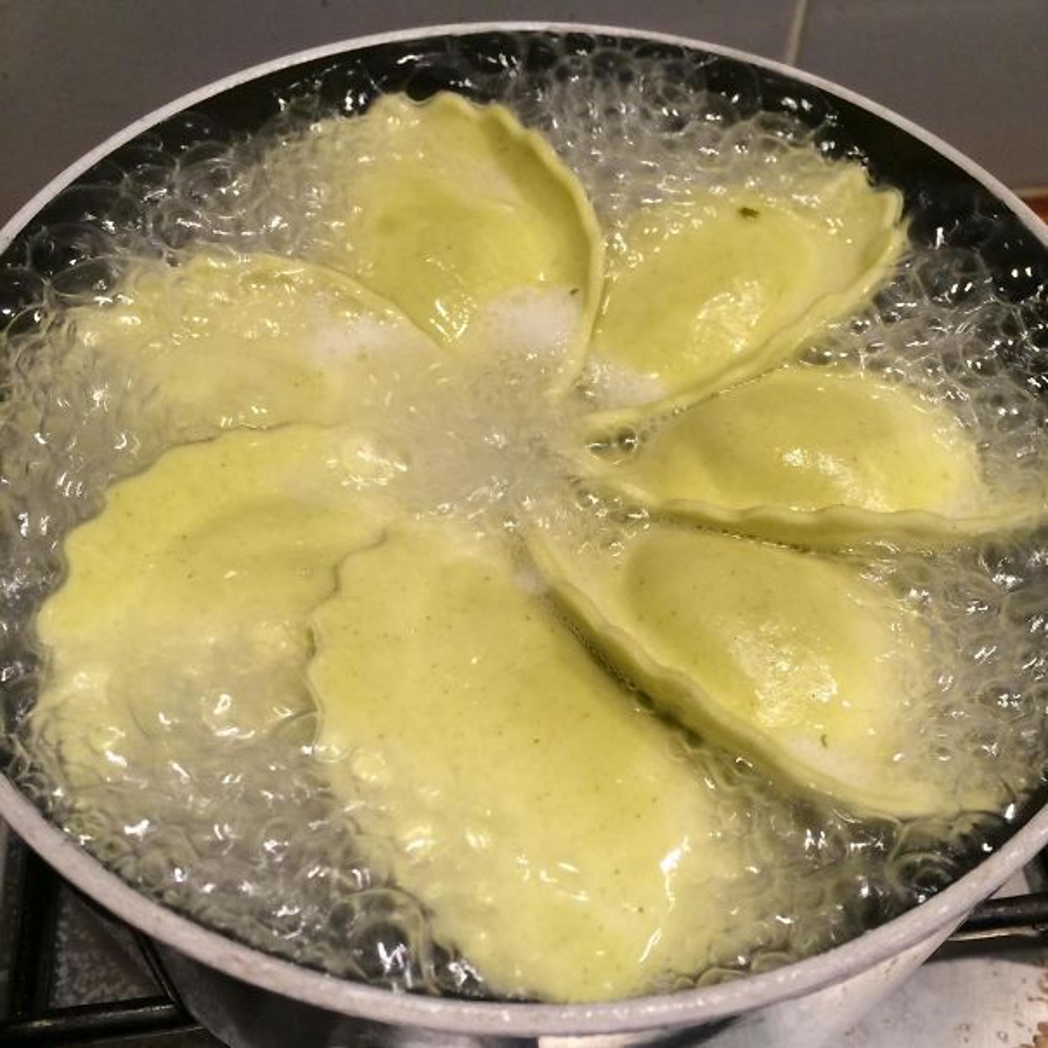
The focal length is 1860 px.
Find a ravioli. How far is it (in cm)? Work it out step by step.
Pixel: (515, 775)
Edges: (349, 560), (667, 972)
Size in pixels = sqrt((667 - 349)**2 + (972 - 560)**2) = 520 px
Actual size ~ 9.3 cm
Distance = focal length * actual size / size in pixels = 1860 * 9.3 / 520 = 33.3 cm
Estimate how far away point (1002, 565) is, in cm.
37.4
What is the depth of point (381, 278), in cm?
41.3
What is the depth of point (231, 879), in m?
0.322
